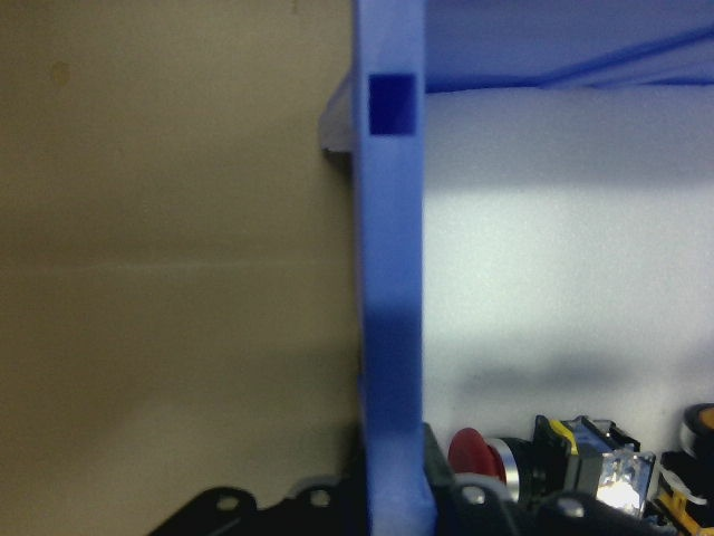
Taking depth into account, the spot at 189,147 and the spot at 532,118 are 14.1 cm apart.
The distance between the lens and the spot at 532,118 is 21.3 cm.
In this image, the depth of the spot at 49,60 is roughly 19.6 cm.
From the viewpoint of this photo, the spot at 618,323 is 23.5 cm away.
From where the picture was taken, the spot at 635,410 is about 25.0 cm away.
